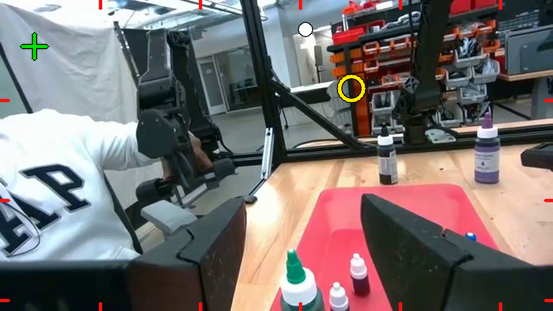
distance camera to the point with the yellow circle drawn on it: 204 centimeters
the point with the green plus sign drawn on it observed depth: 125 centimeters
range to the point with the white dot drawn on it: 353 centimeters
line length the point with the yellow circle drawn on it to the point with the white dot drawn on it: 187 centimeters
